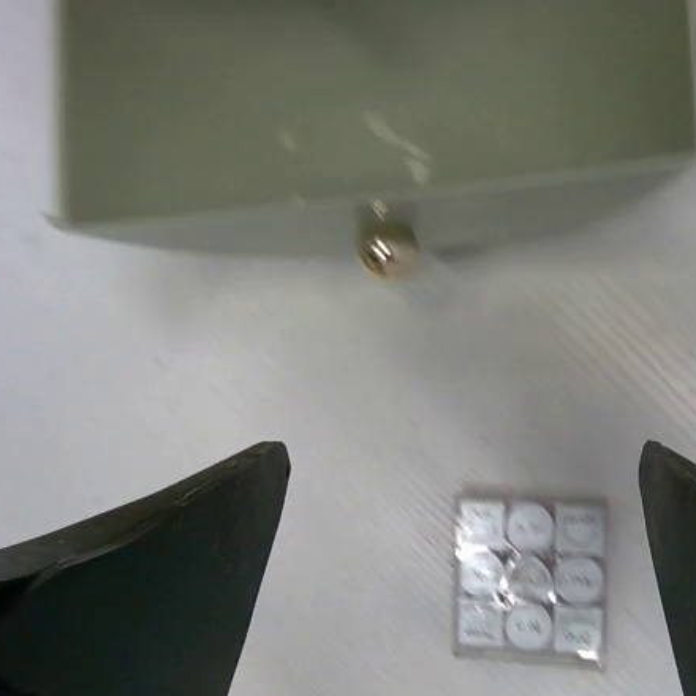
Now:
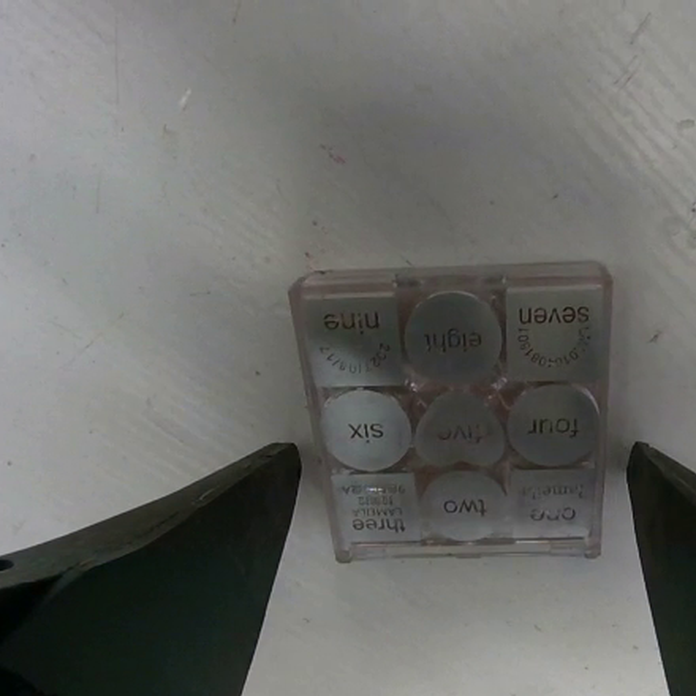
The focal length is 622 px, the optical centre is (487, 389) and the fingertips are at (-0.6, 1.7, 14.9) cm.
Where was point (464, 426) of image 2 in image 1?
[532, 576]
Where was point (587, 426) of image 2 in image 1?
[597, 582]
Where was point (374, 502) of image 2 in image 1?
[479, 618]
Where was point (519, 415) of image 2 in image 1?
[561, 572]
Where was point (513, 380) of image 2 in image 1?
[558, 552]
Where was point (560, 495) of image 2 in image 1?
[582, 624]
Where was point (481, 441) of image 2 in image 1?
[541, 586]
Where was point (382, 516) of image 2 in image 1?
[482, 628]
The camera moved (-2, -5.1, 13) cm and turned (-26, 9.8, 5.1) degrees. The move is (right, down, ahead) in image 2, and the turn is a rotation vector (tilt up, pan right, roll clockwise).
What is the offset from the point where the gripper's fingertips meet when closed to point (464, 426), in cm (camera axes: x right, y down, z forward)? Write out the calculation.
Same point in image 1: (532, 576)
Lens distortion: small
Without the rotation = (532, 576) rotated by (26, -9.8, -5.1) degrees = (427, 287)
Disparity in y = 287 − 426 = -139 px
Pixels from centre = 287 − 389 = -102 px
Depth = (focal length × move down − pixels from centre × move ahead) / disparity = (622 × (-5.1) − (-102) × 13) / (-139) = (-3172.2 − (-1326)) / (-139) = -1846.2 / (-139) = 13.3 cm
Right of the camera = (x − centre x) × depth / focal length = (464 − 487) × 13.3 / 622 = -0.5 cm
Down from the camera = (y − centre y) × depth / focal length = (426 − 389) × 13.3 / 622 = 0.8 cm
Offset = (right, down, depth) − fingertips = (-0.5, 0.8, 13.3) − (-0.6, 1.7, 14.9) = (0.1, -0.9, -1.6) cm
Is that point where the fingertips would close? no
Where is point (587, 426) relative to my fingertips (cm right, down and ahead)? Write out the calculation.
Same point in image 1: (597, 582)
Lens distortion: small
Without the rotation = (597, 582) rotated by (26, -9.8, -5.1) degrees = (490, 287)
Disparity in y = 287 − 426 = -139 px
Pixels from centre = 287 − 389 = -102 px
Depth = (focal length × move down − pixels from centre × move ahead) / disparity = (622 × (-5.1) − (-102) × 13) / (-139) = (-3172.2 − (-1326)) / (-139) = -1846.2 / (-139) = 13.3 cm
Right of the camera = (x − centre x) × depth / focal length = (587 − 487) × 13.3 / 622 = 2.1 cm
Down from the camera = (y − centre y) × depth / focal length = (426 − 389) × 13.3 / 622 = 0.8 cm
Offset = (right, down, depth) − fingertips = (2.1, 0.8, 13.3) − (-0.6, 1.7, 14.9) = (2.7, -0.9, -1.6) cm
Is that point where the fingertips would close? no
